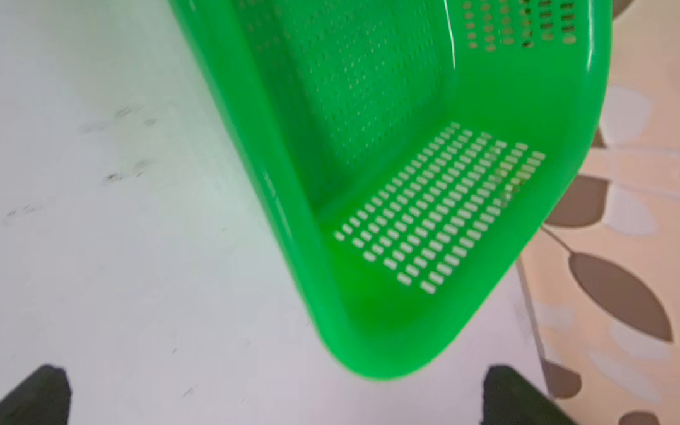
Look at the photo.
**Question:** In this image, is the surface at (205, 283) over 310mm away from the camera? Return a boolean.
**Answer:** False

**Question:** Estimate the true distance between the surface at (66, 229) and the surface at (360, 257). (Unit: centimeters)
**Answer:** 15.6cm.

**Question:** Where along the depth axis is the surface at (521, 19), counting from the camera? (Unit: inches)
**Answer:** 11.4in.

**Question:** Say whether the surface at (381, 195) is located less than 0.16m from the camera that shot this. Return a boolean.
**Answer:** False

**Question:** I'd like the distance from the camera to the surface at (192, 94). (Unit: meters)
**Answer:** 0.201m.

